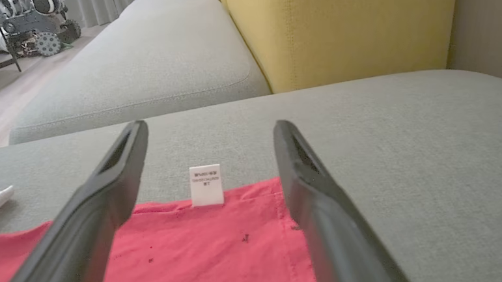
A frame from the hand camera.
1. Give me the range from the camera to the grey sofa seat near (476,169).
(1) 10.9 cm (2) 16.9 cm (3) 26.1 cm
(3)
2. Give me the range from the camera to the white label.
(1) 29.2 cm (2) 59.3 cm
(1)
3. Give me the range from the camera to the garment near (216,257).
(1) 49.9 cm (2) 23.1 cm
(2)
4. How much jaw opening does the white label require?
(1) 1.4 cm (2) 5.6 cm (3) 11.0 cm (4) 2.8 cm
(4)
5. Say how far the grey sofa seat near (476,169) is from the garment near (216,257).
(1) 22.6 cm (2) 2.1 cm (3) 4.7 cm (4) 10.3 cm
(1)
